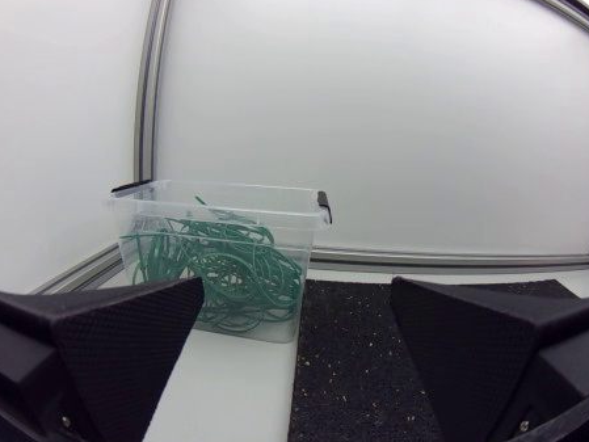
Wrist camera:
Q: How far from the camera would you say point column 219, row 350 is?
A: 33.3 centimetres or so.
Q: How far does the camera sit from point column 182, row 335?
A: I'd say 8.9 centimetres.
Q: Depth comparison between point column 304, row 401 and point column 482, row 22: which is farther?
A: I think point column 482, row 22.
Q: Please determine how far apart point column 356, row 129 and point column 219, row 350 are.
A: Looks like 48.2 centimetres.
Q: what is distance between point column 304, row 401 and point column 293, row 200
A: Roughly 31.1 centimetres.
Q: Tell which is farther away: point column 356, row 129 or point column 293, row 200.
A: Point column 356, row 129.
